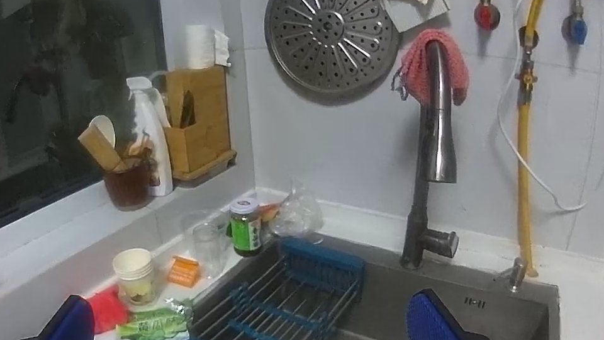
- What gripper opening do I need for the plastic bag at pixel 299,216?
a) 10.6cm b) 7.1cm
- a
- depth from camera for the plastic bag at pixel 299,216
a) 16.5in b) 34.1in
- b
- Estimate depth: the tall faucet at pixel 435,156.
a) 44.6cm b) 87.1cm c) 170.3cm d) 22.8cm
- a
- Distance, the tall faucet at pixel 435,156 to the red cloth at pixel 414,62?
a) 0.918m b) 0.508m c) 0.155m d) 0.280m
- c
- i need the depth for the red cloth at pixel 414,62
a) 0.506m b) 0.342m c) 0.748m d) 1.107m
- a
